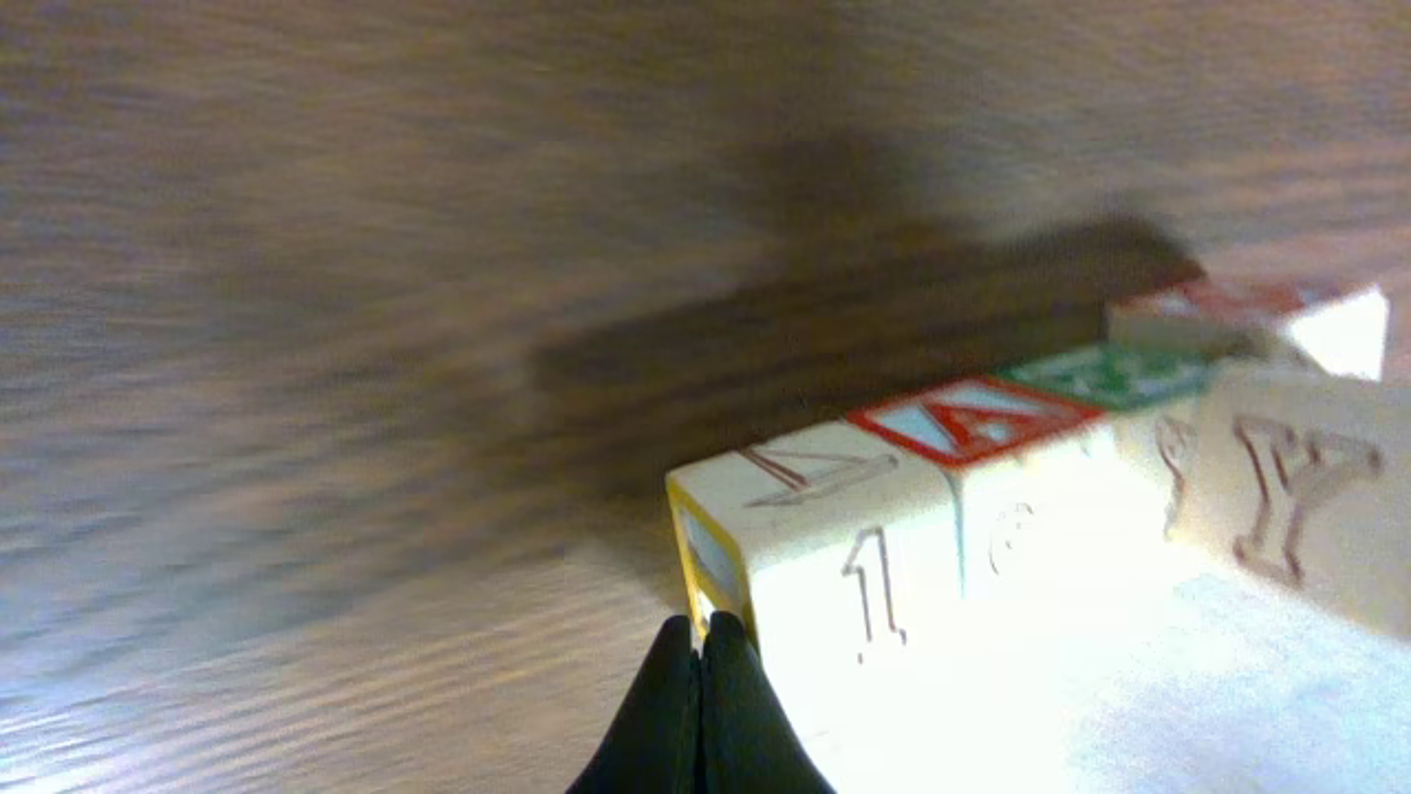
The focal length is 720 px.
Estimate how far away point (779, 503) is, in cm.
9.7
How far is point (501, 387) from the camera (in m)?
0.101
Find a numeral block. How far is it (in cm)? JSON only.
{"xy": [816, 514], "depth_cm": 9.3}
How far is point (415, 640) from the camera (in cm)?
10.5
